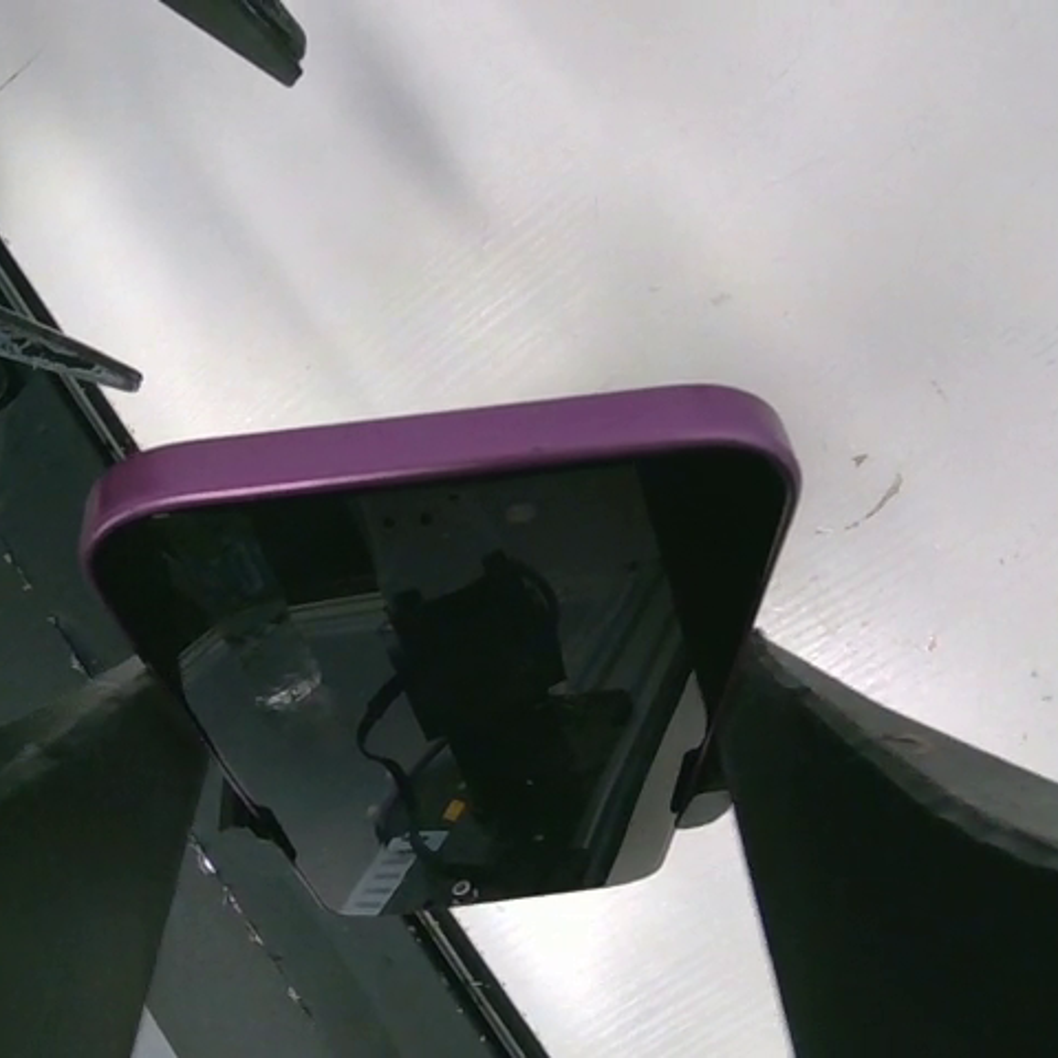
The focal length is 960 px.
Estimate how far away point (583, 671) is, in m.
0.113
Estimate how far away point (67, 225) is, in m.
0.410
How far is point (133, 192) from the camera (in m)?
0.401
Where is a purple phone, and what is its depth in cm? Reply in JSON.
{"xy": [430, 596], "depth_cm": 10.0}
